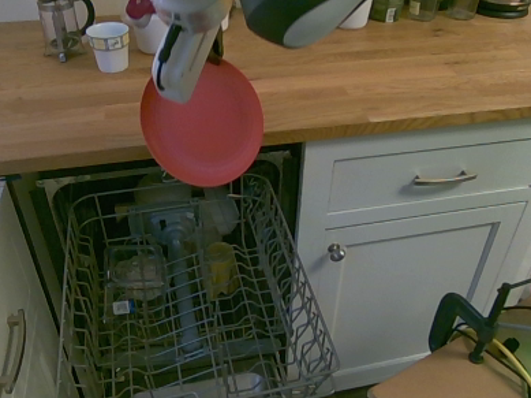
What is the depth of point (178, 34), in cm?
58.1
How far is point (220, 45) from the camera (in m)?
0.726
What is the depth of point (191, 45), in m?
0.598
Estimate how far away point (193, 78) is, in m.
0.645
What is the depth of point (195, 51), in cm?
62.5
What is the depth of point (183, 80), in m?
0.613
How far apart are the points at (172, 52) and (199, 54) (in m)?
0.053
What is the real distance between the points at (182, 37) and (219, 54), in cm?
14.6
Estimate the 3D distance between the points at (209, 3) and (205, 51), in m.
0.111
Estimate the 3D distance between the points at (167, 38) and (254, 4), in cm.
15.5
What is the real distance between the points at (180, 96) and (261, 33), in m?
0.182
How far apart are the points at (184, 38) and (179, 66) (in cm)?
3.2
